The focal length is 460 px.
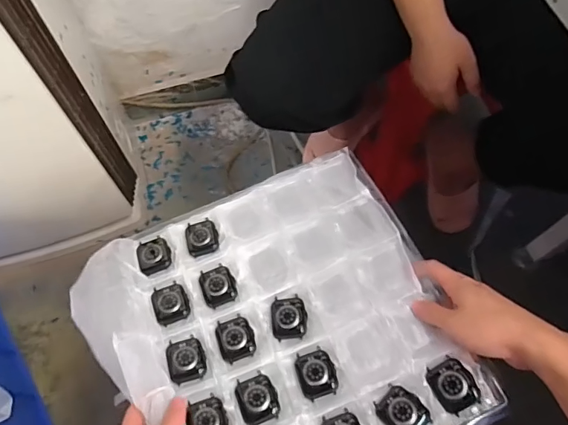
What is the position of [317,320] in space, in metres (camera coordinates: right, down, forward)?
(0.036, 0.114, 0.484)

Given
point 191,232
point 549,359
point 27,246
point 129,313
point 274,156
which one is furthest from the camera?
point 274,156

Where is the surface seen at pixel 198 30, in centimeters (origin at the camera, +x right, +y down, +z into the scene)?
(-19.3, -40.8, 102.6)

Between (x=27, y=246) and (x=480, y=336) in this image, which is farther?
(x=27, y=246)

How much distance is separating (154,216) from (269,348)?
68.6 cm

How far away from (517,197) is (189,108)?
0.822 meters

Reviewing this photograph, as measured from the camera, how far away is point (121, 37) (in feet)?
3.127

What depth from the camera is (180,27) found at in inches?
39.07

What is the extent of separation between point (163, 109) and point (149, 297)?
791 millimetres

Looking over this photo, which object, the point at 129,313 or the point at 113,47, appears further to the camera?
the point at 113,47

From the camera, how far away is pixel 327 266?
514mm

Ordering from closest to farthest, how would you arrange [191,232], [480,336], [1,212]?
[480,336] < [191,232] < [1,212]

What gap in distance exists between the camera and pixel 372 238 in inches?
20.57

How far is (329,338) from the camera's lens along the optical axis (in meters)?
0.473

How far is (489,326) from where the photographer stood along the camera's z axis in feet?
1.328

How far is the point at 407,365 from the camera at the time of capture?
0.440m

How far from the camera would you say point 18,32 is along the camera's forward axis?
23.60 inches

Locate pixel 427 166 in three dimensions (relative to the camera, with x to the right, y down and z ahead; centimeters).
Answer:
(29.9, -9.7, 95.7)

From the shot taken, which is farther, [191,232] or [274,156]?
[274,156]

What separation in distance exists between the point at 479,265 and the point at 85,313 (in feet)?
2.814

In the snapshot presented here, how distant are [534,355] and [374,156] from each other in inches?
25.11

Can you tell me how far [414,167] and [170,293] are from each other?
2.054 ft

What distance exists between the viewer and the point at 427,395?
1.412 ft
